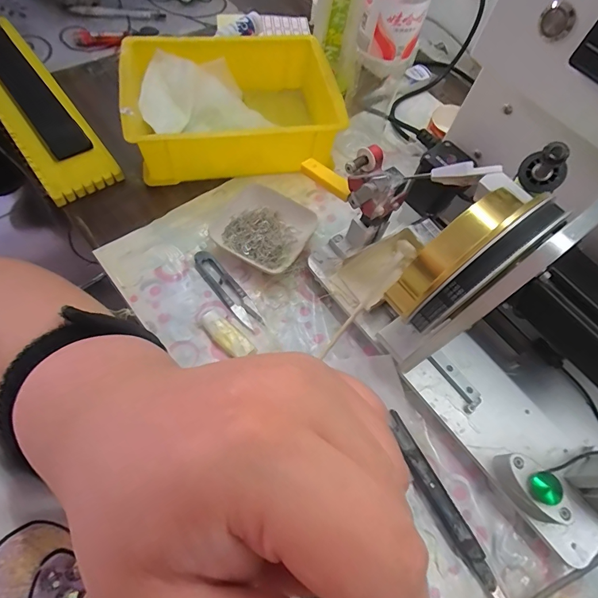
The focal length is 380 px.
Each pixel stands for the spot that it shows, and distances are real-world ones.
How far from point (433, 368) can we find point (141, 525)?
1.057ft

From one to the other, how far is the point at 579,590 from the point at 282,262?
377mm

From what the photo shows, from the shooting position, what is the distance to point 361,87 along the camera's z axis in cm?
54.3

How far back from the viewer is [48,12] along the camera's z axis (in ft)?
1.877

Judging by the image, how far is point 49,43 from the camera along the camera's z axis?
529 mm

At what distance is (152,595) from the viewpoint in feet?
0.263

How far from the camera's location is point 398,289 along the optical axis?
0.263 m

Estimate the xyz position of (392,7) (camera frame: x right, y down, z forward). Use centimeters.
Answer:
(8.6, -27.0, 34.5)

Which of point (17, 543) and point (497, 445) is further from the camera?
point (497, 445)

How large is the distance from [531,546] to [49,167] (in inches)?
24.11

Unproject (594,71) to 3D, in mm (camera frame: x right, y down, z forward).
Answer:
(186, -144, 235)

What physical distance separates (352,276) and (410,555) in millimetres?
322

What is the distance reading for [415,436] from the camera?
1.141 ft

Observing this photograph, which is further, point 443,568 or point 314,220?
point 314,220

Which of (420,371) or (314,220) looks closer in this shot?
(420,371)

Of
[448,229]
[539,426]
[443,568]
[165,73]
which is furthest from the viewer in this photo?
[165,73]

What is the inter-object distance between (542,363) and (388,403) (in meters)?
0.156

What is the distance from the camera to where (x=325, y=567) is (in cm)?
7.5

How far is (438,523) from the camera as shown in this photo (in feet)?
1.069

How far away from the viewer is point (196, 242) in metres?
0.419

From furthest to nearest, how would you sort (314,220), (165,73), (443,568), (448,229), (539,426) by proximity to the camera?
(165,73), (314,220), (539,426), (443,568), (448,229)

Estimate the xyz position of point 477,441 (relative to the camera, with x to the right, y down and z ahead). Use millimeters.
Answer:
(156, 124, 334)

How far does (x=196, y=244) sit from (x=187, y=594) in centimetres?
37.0
